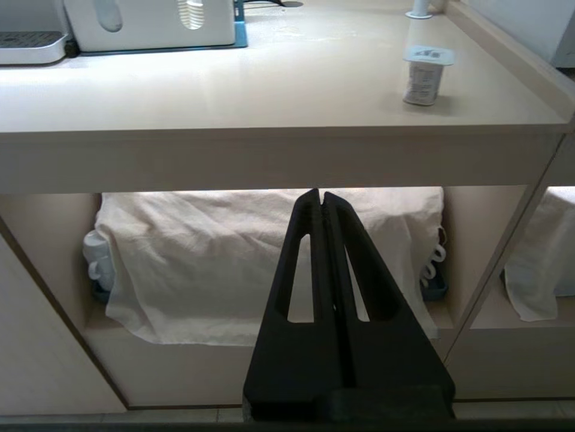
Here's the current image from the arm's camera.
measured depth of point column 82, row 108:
53.8 centimeters.
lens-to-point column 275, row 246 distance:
80.0 centimeters.
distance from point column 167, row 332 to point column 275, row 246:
29.8 centimeters.
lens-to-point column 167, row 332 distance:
83.1 centimeters.
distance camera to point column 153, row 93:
57.0 centimeters.
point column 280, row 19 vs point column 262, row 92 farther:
Point column 280, row 19.
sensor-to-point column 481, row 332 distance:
84.8 centimeters.
